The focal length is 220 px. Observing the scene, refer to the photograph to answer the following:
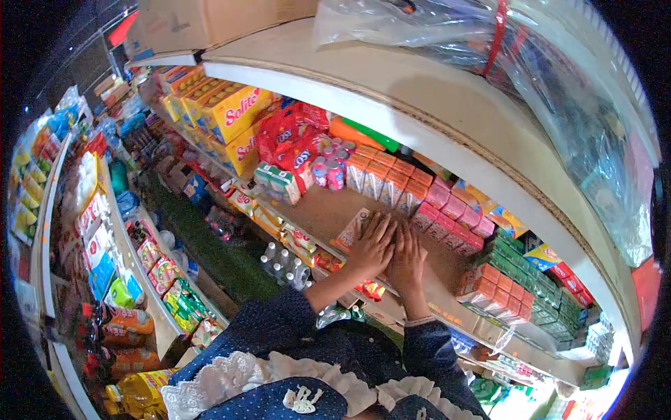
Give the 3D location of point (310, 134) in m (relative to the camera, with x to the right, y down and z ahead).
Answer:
(-0.076, -0.227, 0.567)

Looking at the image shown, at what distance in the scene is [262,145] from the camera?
581 mm

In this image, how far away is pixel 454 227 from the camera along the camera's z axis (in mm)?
482

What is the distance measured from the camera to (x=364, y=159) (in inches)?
20.55

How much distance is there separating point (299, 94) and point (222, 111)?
0.362m

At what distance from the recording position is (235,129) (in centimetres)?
51.6

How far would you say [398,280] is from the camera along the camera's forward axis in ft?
1.442

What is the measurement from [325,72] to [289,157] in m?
0.383

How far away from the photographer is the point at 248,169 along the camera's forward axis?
61.2 cm

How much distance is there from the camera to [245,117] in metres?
0.508

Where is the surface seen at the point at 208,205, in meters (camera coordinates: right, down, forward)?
(-0.971, -0.083, 1.405)

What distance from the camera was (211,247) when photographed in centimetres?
137.8

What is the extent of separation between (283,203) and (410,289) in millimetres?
411

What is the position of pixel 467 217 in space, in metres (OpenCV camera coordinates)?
(0.320, 0.003, 0.466)

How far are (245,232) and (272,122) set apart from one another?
103.6 centimetres

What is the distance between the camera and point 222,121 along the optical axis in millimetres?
457

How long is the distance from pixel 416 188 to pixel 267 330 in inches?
32.38
